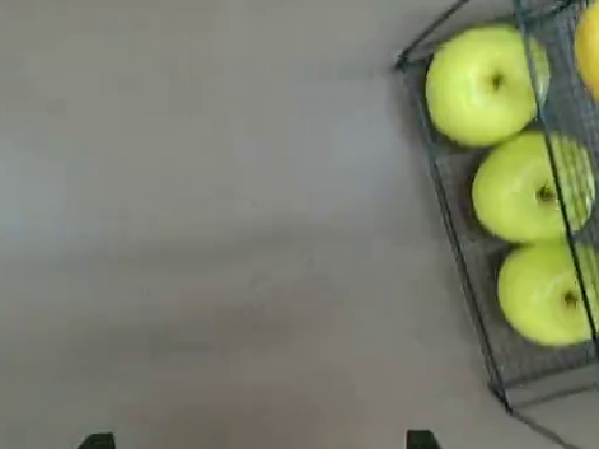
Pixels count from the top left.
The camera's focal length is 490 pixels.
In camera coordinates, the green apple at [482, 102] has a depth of 45 cm.
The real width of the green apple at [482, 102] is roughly 9 cm.
